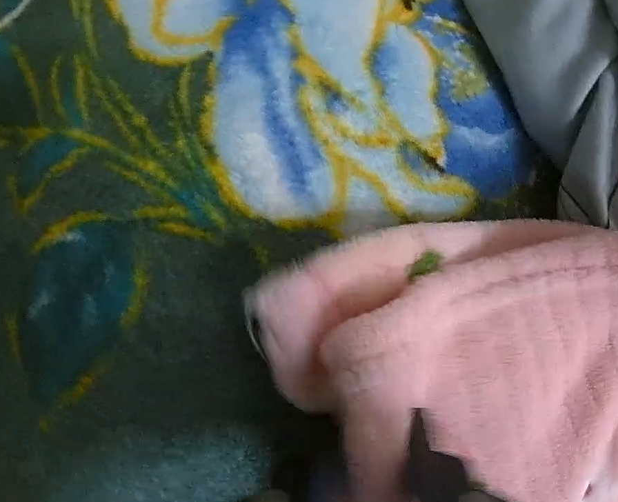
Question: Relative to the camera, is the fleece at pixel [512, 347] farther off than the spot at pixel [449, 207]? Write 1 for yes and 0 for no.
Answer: 0

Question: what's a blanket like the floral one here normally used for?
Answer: It's used to keep someone warm, usually on a bed or sofa.

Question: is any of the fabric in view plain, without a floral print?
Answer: Yes, some of it is.

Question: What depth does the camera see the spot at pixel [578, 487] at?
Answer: The camera is 4.6 inches from the spot at pixel [578, 487].

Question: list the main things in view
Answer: floral blanket, pink fuzzy cloth, grey fabric, dark gripper tips

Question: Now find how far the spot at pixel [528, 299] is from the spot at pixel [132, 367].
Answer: Best guess: 4.8 inches.

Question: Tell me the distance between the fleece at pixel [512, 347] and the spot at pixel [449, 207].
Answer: My estimate is 2.3 inches.

